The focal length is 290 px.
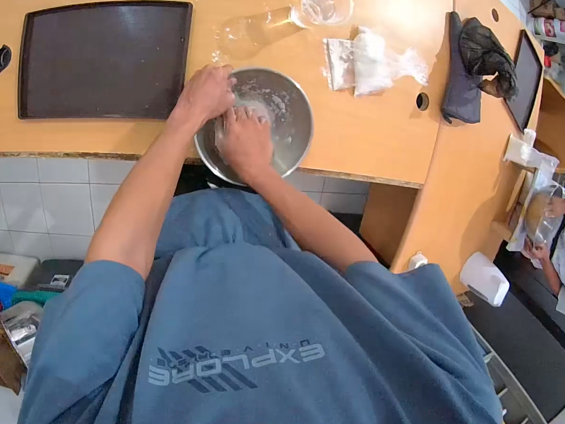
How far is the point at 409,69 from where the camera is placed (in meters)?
0.530

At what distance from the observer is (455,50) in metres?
0.591

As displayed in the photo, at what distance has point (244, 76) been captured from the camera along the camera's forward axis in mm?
523

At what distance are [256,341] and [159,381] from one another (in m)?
0.090

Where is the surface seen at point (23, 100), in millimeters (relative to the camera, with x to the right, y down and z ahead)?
(-521, -234, 387)

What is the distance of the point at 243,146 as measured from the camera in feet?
1.614

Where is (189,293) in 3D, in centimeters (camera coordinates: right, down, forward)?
(-9.6, 8.7, 28.9)

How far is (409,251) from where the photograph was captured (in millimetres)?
871

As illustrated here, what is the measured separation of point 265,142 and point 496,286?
1025mm

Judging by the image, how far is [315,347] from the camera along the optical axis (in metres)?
0.234

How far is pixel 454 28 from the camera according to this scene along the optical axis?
576 mm

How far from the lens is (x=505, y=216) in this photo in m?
0.998

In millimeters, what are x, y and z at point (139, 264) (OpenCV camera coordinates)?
(-151, 57, 282)

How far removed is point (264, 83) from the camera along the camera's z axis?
53.0 centimetres

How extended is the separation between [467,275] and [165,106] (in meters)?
1.173
